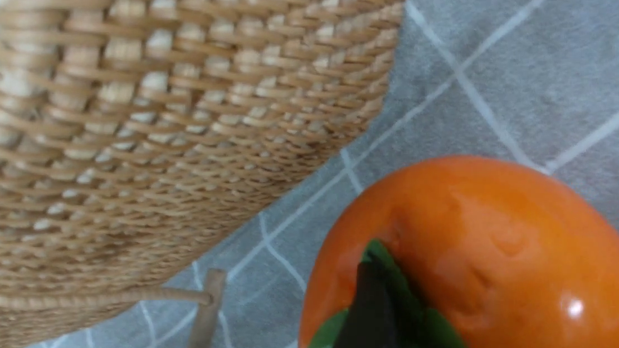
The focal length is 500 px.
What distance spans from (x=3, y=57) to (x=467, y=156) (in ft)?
0.31

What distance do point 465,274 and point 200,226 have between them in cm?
10.5

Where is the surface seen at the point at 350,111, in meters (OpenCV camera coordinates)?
(0.013, -0.020, 0.157)

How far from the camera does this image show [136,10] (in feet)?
0.29

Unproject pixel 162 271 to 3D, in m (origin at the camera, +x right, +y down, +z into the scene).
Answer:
(-0.060, 0.040, 0.209)

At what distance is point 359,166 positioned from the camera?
0.578 feet

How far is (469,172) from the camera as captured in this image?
0.361 ft

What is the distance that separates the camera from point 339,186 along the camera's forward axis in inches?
7.13

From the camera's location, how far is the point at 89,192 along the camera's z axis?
0.388 ft

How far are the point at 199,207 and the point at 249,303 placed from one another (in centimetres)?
6.6

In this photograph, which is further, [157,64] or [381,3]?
[381,3]

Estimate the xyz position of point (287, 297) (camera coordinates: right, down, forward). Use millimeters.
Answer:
(-9, 48, 196)

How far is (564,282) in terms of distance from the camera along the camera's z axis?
0.09 meters

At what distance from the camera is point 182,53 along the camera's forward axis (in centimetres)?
10.0

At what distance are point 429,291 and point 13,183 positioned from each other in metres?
0.08

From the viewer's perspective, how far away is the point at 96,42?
0.09 meters

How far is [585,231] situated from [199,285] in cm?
16.6

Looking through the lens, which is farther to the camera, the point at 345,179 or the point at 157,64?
the point at 345,179

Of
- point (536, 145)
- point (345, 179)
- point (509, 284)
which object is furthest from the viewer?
point (345, 179)

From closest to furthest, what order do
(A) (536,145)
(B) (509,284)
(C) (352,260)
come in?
1. (B) (509,284)
2. (C) (352,260)
3. (A) (536,145)

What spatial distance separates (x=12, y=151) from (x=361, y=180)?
0.359 ft

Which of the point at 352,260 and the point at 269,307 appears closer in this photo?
the point at 352,260

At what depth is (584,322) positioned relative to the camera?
8.9cm
